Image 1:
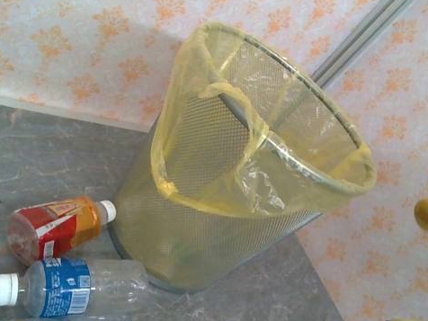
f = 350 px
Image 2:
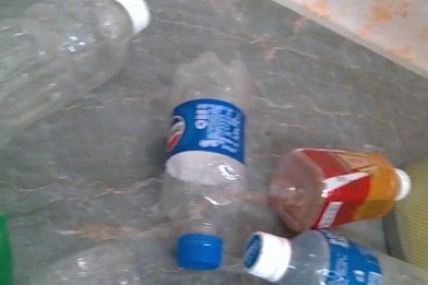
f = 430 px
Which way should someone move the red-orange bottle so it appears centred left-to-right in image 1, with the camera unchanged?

Right

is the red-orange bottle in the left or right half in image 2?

Right

